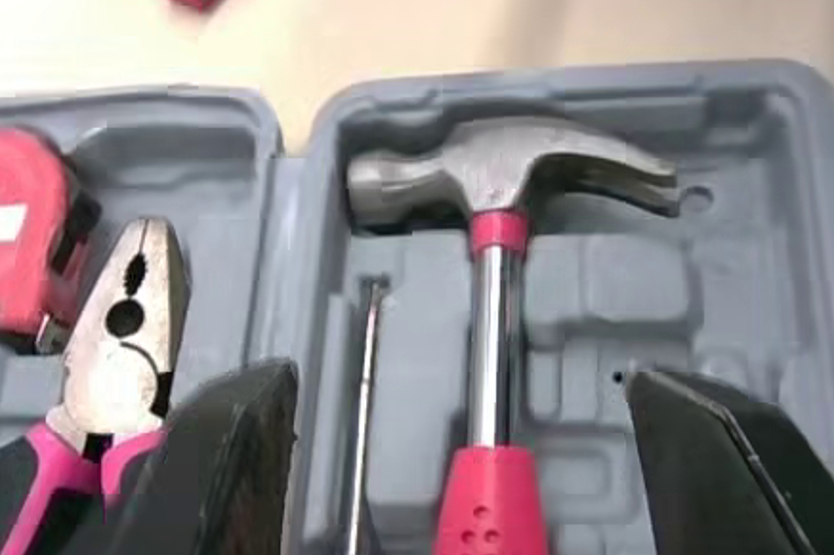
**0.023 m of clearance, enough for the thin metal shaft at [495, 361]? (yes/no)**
Yes

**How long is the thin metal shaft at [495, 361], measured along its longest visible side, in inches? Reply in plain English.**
In the real world, the longest dimension of the thin metal shaft at [495, 361] is about 1.7 in.

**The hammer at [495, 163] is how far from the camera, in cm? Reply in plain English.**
The z-distance from the camera to the hammer at [495, 163] is 16.1 cm.

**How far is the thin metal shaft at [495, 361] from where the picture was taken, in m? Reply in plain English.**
From where the picture was taken, the thin metal shaft at [495, 361] is about 0.152 m away.

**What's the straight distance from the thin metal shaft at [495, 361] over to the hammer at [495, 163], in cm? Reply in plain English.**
The distance from the thin metal shaft at [495, 361] to the hammer at [495, 163] is 4.4 cm.

